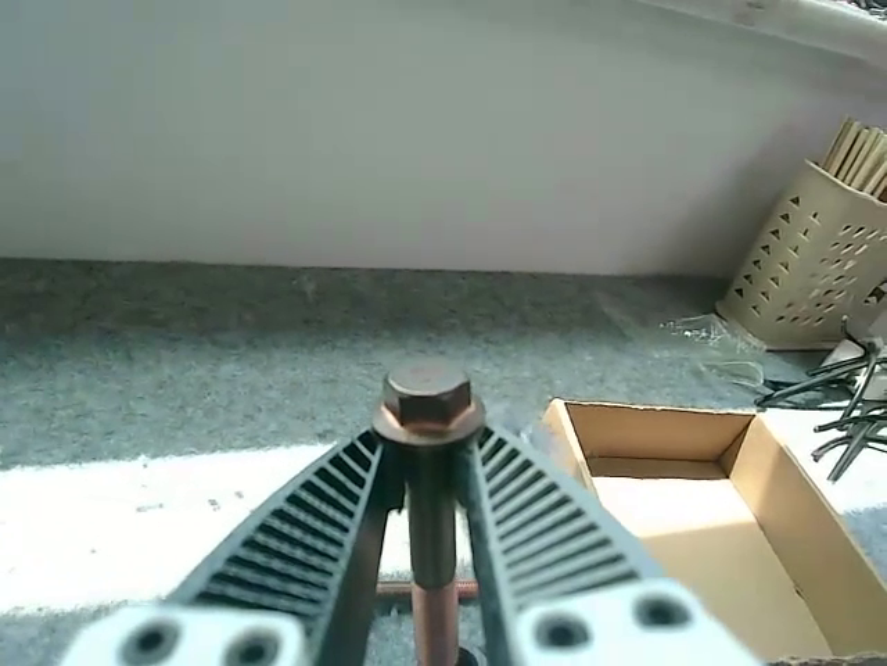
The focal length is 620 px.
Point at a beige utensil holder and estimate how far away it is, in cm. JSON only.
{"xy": [815, 258], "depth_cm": 52.3}
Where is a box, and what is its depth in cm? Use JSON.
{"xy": [649, 433], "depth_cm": 40.4}
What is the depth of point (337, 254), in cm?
50.3
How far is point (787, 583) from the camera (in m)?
0.37
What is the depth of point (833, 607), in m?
0.34
